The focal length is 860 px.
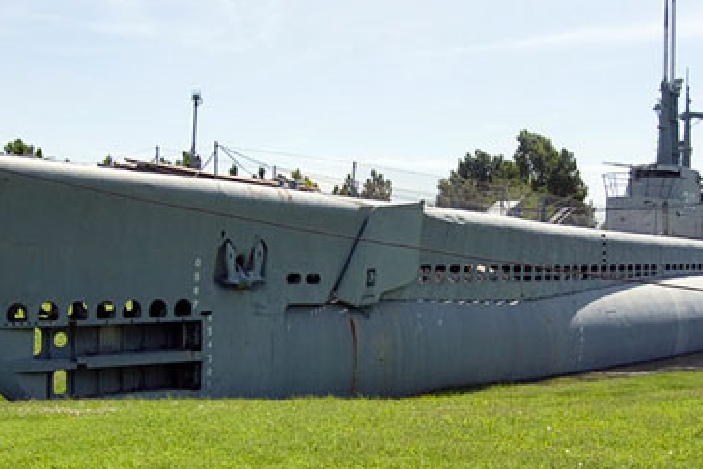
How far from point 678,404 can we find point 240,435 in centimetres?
524

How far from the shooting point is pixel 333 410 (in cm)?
928

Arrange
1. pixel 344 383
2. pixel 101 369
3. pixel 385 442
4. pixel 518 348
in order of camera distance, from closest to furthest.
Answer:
pixel 385 442 → pixel 101 369 → pixel 344 383 → pixel 518 348

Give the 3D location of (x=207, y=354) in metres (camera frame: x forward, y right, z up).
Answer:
(11.84, -1.97, -1.65)

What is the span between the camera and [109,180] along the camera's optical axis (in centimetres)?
1103

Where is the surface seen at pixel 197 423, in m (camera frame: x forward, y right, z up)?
(8.11, -1.44, -1.78)

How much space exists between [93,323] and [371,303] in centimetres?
484

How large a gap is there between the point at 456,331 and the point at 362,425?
733 cm

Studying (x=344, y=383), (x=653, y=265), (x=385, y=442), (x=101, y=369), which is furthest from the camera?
(x=653, y=265)

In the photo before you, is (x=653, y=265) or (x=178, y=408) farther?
(x=653, y=265)

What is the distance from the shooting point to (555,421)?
8.53 m

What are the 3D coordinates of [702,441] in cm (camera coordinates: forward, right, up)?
(754, 315, -186)

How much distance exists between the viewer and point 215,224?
12.1m

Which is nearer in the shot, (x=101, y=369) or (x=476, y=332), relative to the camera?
(x=101, y=369)

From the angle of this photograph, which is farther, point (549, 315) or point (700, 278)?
point (700, 278)

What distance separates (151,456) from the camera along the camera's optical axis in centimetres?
676

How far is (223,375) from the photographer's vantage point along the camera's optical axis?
11975mm

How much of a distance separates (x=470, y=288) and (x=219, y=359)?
19.9 ft

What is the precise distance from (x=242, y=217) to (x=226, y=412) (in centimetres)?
406

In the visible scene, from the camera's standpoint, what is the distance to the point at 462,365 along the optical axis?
15.3 m

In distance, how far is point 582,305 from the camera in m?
18.6

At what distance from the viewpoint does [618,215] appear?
1108 inches

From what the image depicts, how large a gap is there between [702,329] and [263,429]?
17.1 meters
